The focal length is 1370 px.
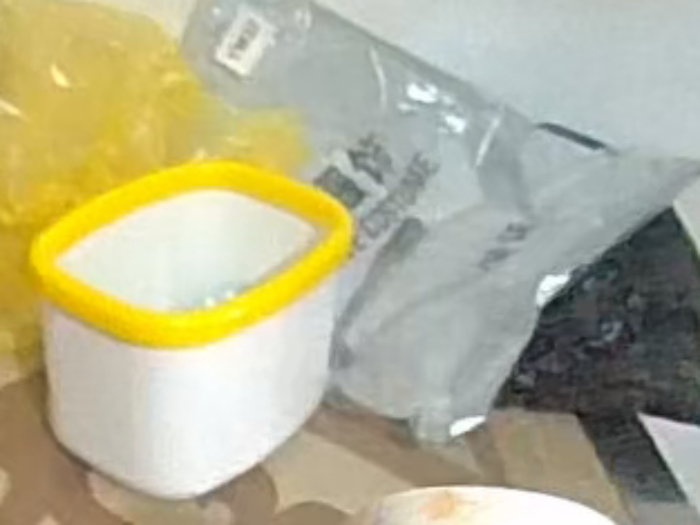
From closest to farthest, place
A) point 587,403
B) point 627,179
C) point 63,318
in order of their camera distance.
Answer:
point 63,318 → point 587,403 → point 627,179

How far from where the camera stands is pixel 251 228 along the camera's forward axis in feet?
2.261

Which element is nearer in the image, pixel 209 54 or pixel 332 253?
pixel 332 253

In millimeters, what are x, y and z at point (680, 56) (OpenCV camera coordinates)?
(268, -168, 1140)

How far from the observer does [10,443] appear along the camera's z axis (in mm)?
697

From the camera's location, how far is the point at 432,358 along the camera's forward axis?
79.6cm

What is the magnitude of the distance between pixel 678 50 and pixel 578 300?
385mm

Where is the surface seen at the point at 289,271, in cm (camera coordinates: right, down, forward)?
(-3.1, 0.5, 70.0)

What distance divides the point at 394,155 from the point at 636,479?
268 mm

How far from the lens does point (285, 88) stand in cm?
88.4

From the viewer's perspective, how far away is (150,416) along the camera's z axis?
26.88 inches

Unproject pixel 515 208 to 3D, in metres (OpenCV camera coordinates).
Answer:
(0.106, -0.035, 0.890)

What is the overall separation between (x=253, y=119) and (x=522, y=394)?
0.229 meters

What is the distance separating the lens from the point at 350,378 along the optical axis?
0.803 metres

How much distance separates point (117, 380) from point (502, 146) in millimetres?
327

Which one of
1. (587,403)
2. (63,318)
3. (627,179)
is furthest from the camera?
(627,179)

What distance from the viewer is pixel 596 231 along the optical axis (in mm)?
809

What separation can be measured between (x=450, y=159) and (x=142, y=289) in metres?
0.285

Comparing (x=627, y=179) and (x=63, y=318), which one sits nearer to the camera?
(x=63, y=318)

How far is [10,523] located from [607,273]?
381 millimetres

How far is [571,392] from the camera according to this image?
792 mm

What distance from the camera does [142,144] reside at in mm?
809

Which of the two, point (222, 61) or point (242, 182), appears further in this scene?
point (222, 61)
